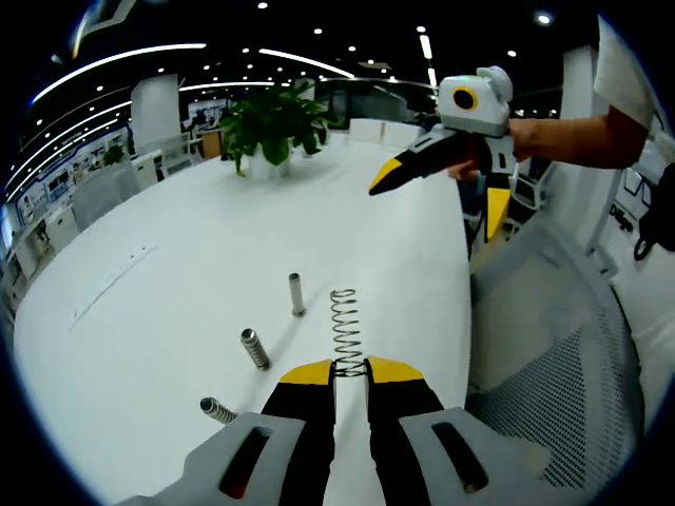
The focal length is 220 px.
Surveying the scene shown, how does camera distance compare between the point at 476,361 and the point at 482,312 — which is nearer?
the point at 476,361

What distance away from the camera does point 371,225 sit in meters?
0.445

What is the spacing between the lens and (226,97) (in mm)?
4267

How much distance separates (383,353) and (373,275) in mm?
128

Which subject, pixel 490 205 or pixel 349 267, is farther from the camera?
pixel 349 267

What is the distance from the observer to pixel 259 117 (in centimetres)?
49.0

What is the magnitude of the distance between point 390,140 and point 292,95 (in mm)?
1010

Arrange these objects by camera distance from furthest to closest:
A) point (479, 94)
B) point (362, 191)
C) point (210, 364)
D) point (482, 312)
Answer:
point (362, 191)
point (482, 312)
point (210, 364)
point (479, 94)

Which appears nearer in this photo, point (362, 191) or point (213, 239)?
point (213, 239)

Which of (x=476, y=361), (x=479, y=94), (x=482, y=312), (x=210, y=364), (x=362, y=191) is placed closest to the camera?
(x=479, y=94)

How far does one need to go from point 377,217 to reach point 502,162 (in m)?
0.320

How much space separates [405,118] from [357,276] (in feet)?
18.215

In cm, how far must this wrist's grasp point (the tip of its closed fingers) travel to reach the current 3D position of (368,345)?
12.7

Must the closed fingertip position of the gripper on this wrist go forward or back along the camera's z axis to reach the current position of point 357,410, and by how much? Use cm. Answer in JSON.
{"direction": "forward", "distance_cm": 5.9}

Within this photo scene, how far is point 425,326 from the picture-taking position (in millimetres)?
258

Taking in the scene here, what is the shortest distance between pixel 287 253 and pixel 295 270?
45mm

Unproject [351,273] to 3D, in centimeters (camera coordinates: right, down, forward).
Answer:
(0.8, 2.4, 32.8)

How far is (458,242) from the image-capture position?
0.417 metres

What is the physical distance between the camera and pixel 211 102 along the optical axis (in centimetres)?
411.3

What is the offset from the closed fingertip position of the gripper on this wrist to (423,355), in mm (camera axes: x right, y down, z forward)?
(83, 53, 109)

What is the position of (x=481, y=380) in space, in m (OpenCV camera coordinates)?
(0.169, 0.154, 0.212)

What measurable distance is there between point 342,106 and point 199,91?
3931 mm

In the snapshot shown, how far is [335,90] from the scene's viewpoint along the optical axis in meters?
4.462

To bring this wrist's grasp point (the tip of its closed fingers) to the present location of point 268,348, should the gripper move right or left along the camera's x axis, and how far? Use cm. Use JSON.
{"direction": "left", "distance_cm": 9.0}

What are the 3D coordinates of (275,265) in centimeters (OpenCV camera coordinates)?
(-10.9, 1.3, 33.4)

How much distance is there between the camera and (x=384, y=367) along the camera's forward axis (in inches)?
3.65

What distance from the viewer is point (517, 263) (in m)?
0.255
